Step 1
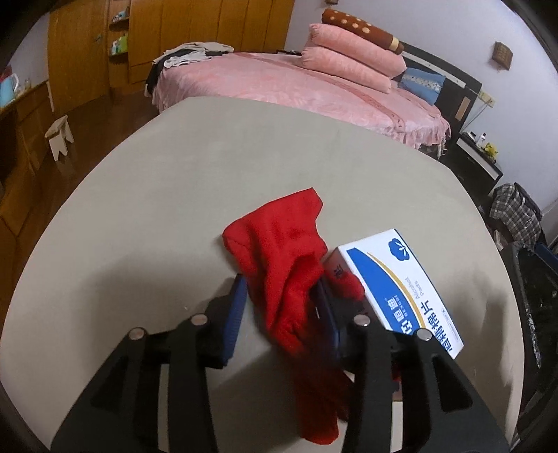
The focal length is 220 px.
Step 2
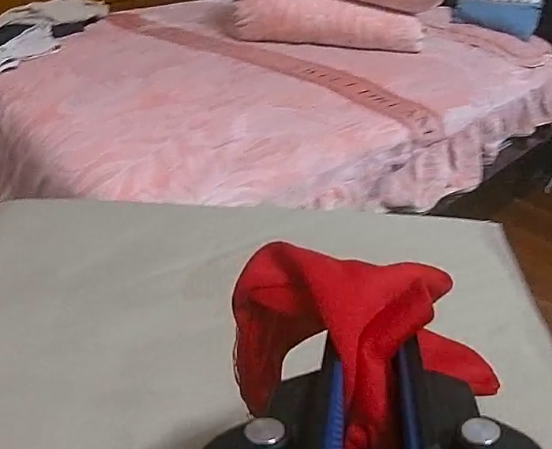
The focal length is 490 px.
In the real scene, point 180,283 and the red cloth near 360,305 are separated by thirteen inches, point to point.
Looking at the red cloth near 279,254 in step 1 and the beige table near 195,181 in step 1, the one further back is the beige table.
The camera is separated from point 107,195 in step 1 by six inches.
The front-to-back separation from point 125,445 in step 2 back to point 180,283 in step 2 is five inches.
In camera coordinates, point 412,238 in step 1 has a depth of seven inches.
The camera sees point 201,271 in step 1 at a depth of five inches.
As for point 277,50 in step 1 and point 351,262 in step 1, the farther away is point 277,50 in step 1.
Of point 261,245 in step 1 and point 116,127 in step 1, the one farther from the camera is point 116,127 in step 1.
